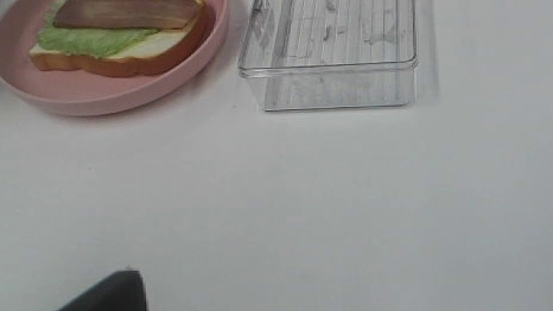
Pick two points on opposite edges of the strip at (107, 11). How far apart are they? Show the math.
Physical size ≈ 12.1 cm
Endpoints: (58, 11), (196, 13)
Size in pixels = √((196 − 58)² + (13 − 11)²) = 138 px
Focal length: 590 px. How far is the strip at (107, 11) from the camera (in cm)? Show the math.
Distance from the camera = focal length × physical size / size in pixels = 590 × 12.1 / 138 = 51.7 cm
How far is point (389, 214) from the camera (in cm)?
39.6
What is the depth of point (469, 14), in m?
0.517
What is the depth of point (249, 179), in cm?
42.6
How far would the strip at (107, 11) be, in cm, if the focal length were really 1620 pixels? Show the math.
Distance from the camera = focal length × physical size / size in pixels = 1620 × 12.1 / 138 = 142.0 cm
